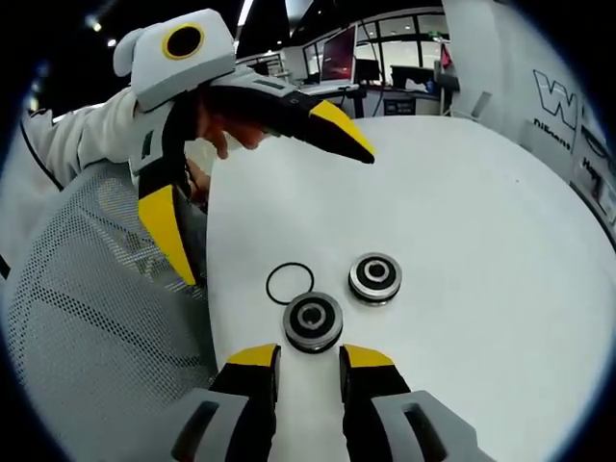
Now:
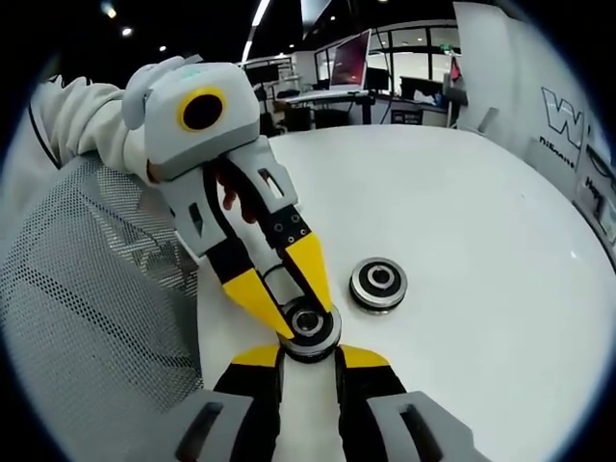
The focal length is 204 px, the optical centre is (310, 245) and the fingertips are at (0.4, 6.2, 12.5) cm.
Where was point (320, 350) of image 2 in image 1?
[323, 341]
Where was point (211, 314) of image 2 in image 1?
[221, 312]
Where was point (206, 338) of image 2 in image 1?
[219, 335]
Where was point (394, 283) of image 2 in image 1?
[389, 276]
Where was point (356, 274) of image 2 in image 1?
[354, 269]
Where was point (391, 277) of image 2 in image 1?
[386, 271]
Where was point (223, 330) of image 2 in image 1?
[234, 327]
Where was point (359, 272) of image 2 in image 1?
[356, 267]
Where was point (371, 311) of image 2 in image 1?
[369, 303]
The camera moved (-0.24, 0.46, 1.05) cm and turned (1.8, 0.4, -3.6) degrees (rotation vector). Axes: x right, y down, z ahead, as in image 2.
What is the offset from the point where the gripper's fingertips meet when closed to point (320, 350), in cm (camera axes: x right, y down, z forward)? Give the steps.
Match in image 1: (323, 341)
Lens distortion: small
With the camera's turn undone = (323, 341) rotated by (-1.8, -0.4, 3.6) degrees = (315, 350)
Shift in x = 315 − 320 = -5 px, too small to triangulate
Depth by eye ≈ 10.9 cm
Right of the camera ≈ 0.6 cm
Down from the camera ≈ 6.2 cm
From the fingertips = (right, down, depth) − fingertips = (0.6, 6.2, 10.9) − (0.4, 6.2, 12.5) = (0.2, 0.0, -1.6) cm
Is that point where the fingertips would close? yes
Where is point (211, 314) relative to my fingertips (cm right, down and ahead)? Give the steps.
Match in image 1: (221, 312)
Lens distortion: too large to triangulate
Depth by eye ≈ 14.7 cm
Right of the camera ≈ -8.2 cm
Down from the camera ≈ 5.6 cm
From the fingertips = (right, down, depth) − fingertips = (-8.2, 5.6, 14.7) − (0.4, 6.2, 12.5) = (-8.6, -0.6, 2.2) cm
Is that point where the fingertips would close? no
